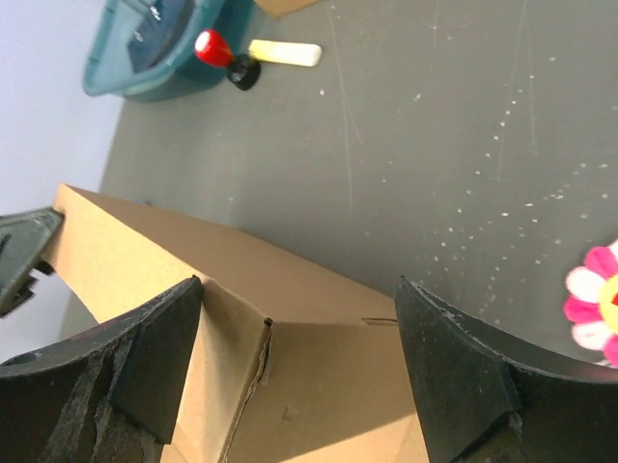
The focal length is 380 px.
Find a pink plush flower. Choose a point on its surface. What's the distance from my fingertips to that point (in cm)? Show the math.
Where the fingertips would meet: pixel (299, 286), depth ≈ 14.9 cm
Pink plush flower: pixel (591, 308), depth ≈ 20.6 cm
Ahead = object depth - fingertip depth = 20.6 - 14.9 = 5.7 cm
Right of the fingertips ≈ 15.9 cm
Down from the fingertips ≈ 2.0 cm
Straight-line distance = √(ahead² + right² + down²) = √(5.7² + 15.9² + 2.0²) = 17.0 cm
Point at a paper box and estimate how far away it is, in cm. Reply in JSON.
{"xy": [296, 378], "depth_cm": 14.3}
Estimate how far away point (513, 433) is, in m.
0.067
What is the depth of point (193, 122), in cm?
54.9
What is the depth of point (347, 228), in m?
0.334
